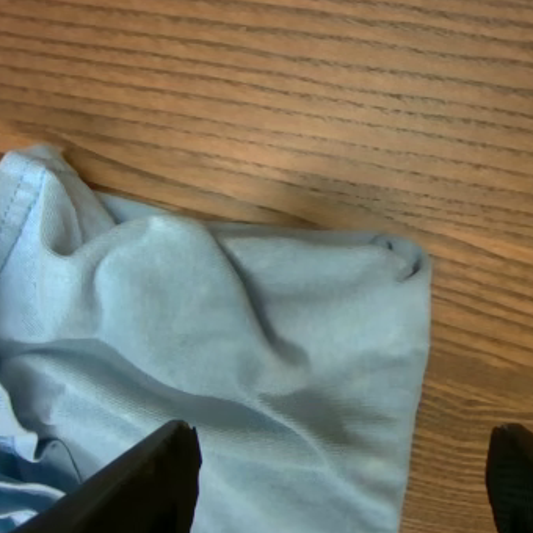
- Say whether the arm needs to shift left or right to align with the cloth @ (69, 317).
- It's left for the cloth @ (69, 317).
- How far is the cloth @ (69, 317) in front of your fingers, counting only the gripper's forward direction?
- Approximately 7.8 cm.
